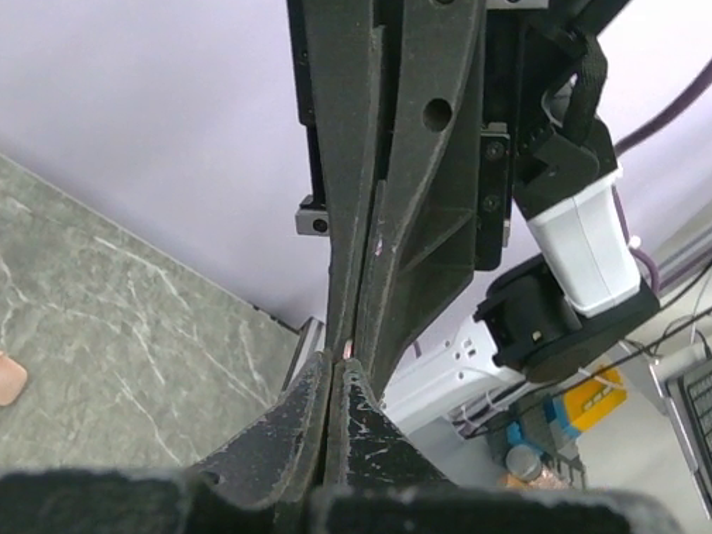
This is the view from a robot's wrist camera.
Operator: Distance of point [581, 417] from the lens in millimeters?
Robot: 990 mm
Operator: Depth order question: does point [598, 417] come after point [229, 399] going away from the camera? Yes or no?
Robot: yes
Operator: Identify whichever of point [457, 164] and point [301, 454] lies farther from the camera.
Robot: point [457, 164]
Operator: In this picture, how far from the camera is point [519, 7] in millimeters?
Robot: 185 mm
